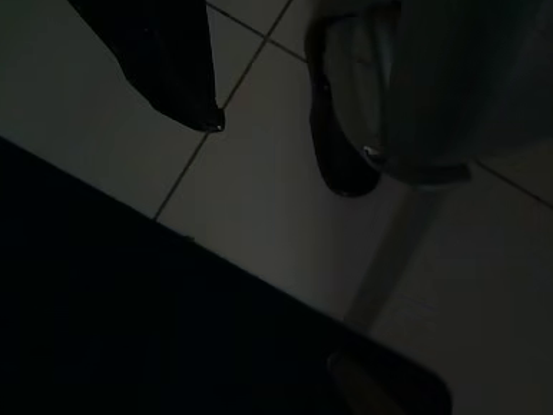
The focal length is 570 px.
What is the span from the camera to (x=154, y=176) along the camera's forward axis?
0.613 m

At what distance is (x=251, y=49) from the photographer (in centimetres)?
61.4

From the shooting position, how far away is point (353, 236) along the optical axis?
61.0 centimetres

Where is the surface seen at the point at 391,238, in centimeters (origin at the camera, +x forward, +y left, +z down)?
(61.0, -12.6, 3.4)

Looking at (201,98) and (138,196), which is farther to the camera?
(138,196)

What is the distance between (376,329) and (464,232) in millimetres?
144

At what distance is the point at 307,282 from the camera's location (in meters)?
0.607

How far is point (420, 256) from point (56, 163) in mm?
393

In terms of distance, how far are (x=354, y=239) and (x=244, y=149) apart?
0.153 m

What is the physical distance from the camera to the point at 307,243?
2.001ft

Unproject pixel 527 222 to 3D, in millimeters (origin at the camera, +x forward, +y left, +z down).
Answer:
(606, -280, 17)

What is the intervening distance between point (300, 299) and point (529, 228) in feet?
0.873

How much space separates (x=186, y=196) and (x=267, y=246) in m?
0.099

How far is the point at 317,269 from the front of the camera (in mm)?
608

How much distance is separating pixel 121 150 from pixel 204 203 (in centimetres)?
10.3

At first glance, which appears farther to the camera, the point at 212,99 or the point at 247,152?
the point at 247,152

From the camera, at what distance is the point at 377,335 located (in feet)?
1.972

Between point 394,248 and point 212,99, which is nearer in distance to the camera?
point 212,99

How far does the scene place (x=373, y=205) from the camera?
0.612 m

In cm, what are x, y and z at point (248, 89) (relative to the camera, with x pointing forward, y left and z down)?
(61.2, 2.9, -12.7)

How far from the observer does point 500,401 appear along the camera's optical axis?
1.963 ft
